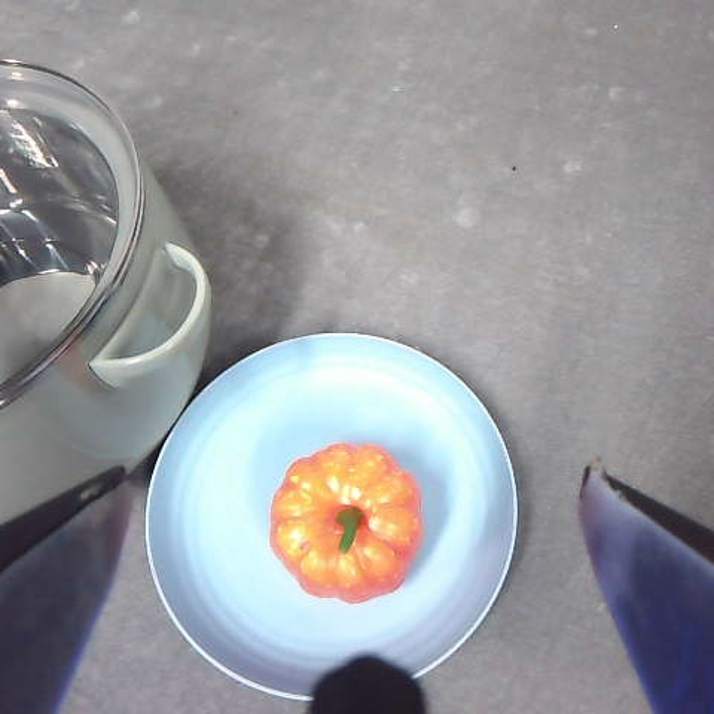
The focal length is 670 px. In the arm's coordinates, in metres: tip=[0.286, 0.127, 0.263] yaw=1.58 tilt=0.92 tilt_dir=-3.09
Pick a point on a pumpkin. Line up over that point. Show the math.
Pumpkin: pixel (347, 521)
Where the gripper would land: (374, 657)
Gap right in the image ≈ -0.012 m
Gap up in the image ≈ 0.052 m
Image right, in the arm's axes = (cos(yaw), sin(yaw)) = (cos(1.58), sin(1.58)) = (-0.009, 1.000)
Image up, in the arm's axes = (-sin(yaw), cos(yaw)) = (-1.000, -0.009)
Move = gap right * image right + gap up * image up = -0.012 * (-0.009, 1.000) + 0.052 * (-1.000, -0.009) = (-0.052, -0.012) m
Goal = tip + move = (0.286, 0.127) + (-0.052, -0.012) = (0.234, 0.115) m
Distance to move = sqrt((-0.052)^2 + (-0.012)^2) = 0.053 m
Lined up before the move (within 0.02 m)? 0.053 >= 0.02, so no
